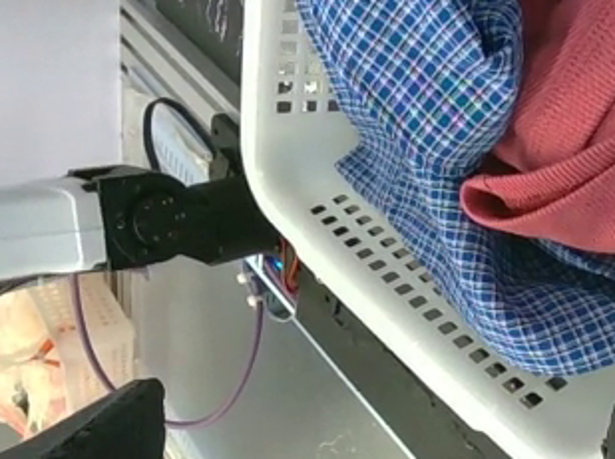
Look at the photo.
The distance between the camera and the white basket located at [578, 428] comes out to 11 inches.
The distance between the camera and point [371, 346] comes out to 22 inches.
The distance between the camera and point [393, 289] comes out to 14 inches.
The distance between the camera and point [606, 404] comes out to 11 inches.
